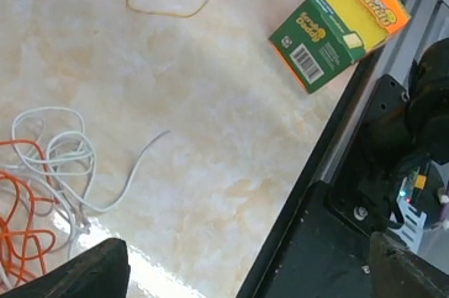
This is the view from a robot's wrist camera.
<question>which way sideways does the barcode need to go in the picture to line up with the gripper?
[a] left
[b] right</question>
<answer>a</answer>
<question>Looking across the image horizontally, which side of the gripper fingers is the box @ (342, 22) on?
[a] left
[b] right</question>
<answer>b</answer>
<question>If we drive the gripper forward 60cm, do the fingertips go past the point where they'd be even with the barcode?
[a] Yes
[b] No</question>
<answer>a</answer>
